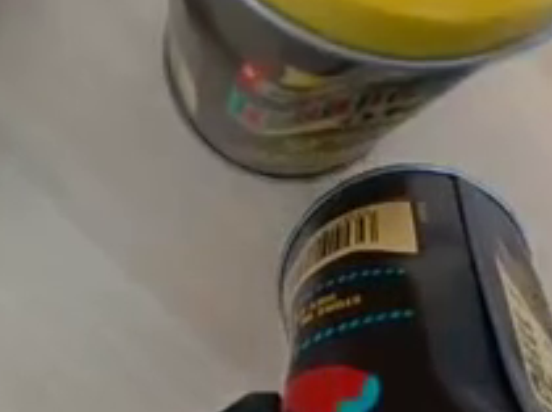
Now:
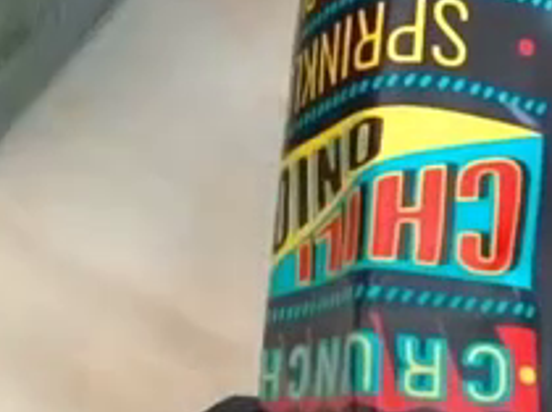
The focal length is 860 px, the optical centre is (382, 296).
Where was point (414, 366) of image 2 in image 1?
out of view
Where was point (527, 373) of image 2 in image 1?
out of view
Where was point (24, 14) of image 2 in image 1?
out of view
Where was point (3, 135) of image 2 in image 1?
out of view
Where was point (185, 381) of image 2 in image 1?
out of view
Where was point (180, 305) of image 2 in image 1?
out of view
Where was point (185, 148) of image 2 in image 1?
out of view
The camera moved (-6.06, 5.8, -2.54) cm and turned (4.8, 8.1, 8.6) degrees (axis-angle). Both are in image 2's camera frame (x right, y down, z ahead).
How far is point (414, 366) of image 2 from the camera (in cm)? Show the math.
In image 1: out of view, so can't triangulate
Depth: about 8.3 cm
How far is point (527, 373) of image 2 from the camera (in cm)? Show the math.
In image 1: out of view, so can't triangulate
Depth: about 8.5 cm
